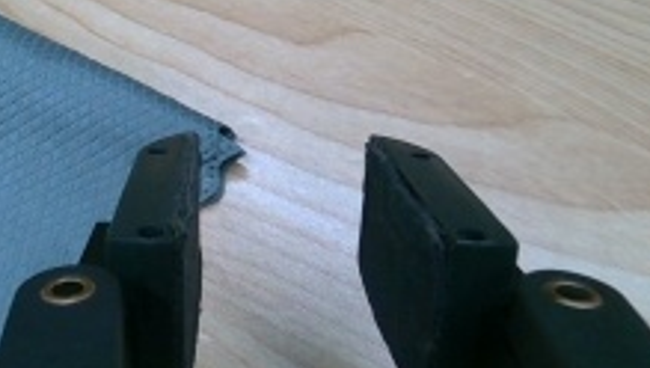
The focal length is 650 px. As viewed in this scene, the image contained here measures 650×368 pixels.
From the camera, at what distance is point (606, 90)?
0.168 metres

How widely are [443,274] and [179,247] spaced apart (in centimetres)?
3.0

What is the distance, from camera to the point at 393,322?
0.090 m

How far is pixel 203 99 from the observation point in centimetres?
16.4

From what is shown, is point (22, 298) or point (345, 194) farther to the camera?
point (345, 194)

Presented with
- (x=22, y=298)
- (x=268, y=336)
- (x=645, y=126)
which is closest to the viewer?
(x=22, y=298)

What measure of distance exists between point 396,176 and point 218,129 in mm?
74

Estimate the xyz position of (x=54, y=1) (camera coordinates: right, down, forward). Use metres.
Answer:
(-0.080, -0.054, 0.181)

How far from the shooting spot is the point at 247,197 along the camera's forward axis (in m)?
0.150

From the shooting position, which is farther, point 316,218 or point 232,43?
point 232,43

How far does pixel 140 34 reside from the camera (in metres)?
0.175

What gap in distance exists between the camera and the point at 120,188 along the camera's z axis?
145mm

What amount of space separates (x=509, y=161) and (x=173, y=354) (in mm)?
104

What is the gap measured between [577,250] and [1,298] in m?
0.124

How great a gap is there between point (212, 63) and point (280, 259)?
60 mm

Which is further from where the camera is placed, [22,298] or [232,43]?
[232,43]

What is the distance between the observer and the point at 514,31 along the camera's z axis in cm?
17.7

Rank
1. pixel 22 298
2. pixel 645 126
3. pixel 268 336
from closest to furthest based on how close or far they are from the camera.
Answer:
pixel 22 298 < pixel 268 336 < pixel 645 126

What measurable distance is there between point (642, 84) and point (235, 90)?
100 mm

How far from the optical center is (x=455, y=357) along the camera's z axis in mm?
78

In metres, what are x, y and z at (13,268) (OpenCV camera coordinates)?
(-0.069, 0.019, 0.135)

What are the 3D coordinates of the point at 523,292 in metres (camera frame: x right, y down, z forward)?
(0.021, 0.012, 0.074)

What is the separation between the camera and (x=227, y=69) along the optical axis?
0.169 m
